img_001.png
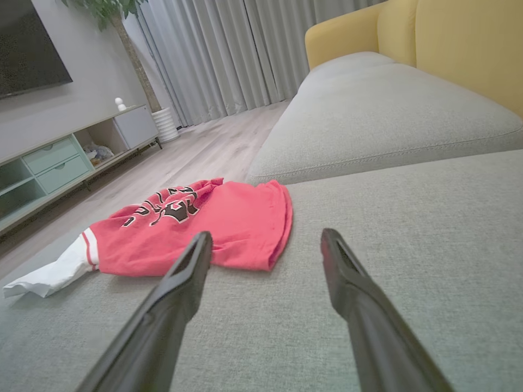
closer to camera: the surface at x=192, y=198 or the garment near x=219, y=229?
garment near x=219, y=229
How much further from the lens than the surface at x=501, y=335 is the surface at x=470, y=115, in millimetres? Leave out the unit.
365
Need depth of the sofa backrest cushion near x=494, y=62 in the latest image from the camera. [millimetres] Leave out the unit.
600
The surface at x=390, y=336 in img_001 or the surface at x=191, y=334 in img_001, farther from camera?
surface at x=191, y=334 in img_001
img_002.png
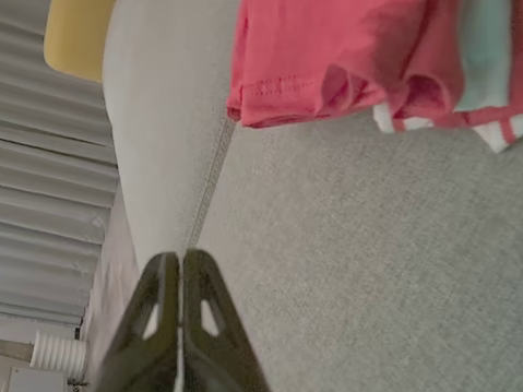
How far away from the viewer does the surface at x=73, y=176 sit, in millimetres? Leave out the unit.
3703
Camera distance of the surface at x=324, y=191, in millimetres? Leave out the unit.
244
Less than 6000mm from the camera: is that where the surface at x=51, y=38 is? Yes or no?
yes
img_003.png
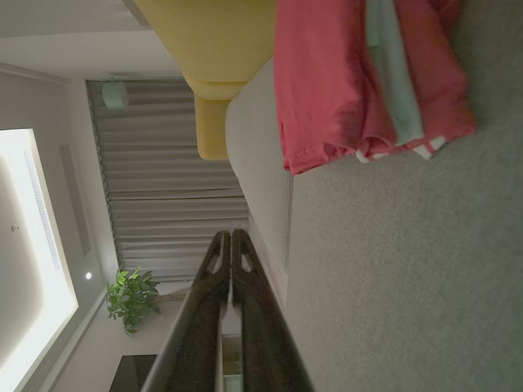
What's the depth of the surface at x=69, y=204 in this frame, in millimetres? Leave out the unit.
3112
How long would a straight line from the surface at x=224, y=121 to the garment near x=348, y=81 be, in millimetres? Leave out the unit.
2729
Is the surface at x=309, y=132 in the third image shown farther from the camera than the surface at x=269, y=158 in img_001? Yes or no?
no
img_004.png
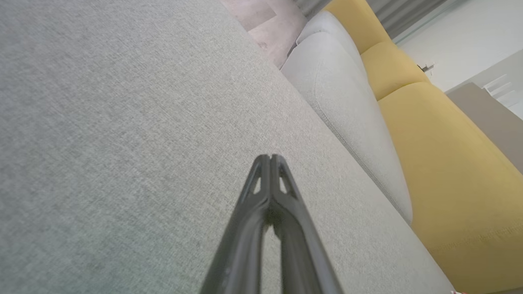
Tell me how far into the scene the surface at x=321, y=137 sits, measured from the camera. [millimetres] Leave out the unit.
363
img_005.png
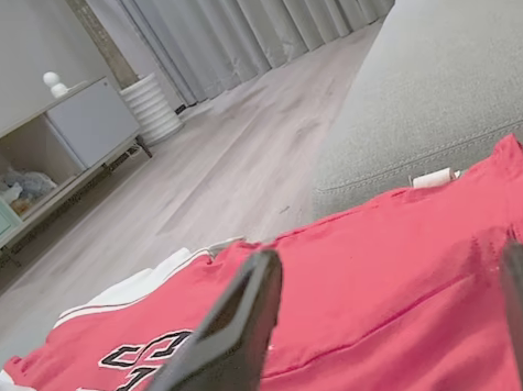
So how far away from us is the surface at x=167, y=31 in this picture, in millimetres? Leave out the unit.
4023
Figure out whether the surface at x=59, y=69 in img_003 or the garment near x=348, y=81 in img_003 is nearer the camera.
garment near x=348, y=81 in img_003
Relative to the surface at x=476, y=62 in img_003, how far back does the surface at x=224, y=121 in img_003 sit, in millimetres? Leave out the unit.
2613
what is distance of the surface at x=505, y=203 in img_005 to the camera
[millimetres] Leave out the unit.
275
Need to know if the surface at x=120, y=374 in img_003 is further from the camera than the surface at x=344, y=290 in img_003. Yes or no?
yes
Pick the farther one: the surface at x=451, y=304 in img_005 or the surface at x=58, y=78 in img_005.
surface at x=58, y=78 in img_005
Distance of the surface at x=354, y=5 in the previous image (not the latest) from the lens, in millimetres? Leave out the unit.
2387
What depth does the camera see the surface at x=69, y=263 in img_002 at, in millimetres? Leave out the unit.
3898
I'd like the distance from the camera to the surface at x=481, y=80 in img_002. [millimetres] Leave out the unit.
152
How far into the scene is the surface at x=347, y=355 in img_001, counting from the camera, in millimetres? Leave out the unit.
146
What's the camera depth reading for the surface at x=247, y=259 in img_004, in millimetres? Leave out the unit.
62
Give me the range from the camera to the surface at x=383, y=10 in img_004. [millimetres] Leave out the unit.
3045
